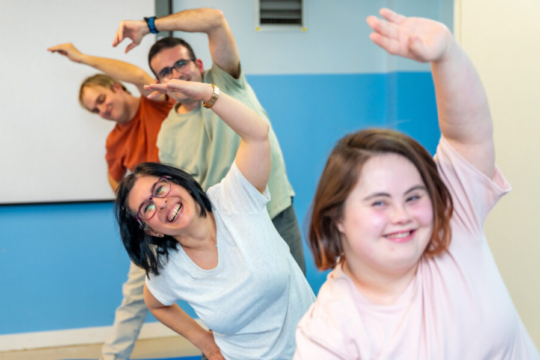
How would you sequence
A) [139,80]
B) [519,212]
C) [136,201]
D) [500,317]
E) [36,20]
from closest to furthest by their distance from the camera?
[500,317], [136,201], [519,212], [139,80], [36,20]

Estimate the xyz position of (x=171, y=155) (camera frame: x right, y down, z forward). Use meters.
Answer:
(-0.42, -0.10, 2.50)

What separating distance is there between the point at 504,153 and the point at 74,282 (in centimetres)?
252

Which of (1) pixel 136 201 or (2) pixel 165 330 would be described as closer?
(1) pixel 136 201

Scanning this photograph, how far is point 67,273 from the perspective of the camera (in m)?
3.50

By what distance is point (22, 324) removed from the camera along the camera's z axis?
350cm

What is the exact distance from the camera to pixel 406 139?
3.78 feet

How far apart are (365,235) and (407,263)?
0.30 feet

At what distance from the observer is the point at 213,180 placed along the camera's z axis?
7.80 feet

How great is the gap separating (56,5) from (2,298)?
5.72 feet

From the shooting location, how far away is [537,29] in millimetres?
2172

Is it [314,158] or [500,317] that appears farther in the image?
[314,158]

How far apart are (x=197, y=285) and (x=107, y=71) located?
147cm

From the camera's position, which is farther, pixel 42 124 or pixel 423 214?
pixel 42 124

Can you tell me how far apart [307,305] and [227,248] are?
30 cm

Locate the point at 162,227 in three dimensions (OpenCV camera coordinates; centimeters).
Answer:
(-30, 13, 164)

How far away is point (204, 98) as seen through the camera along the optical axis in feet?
5.21

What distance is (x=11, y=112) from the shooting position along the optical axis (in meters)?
3.31

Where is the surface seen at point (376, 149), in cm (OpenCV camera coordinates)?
(21, -6, 114)

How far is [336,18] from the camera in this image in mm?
3614

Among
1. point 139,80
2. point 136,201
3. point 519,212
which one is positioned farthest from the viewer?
point 139,80

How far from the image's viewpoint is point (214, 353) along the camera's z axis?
1.87 metres

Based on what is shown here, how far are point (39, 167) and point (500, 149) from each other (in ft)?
8.11
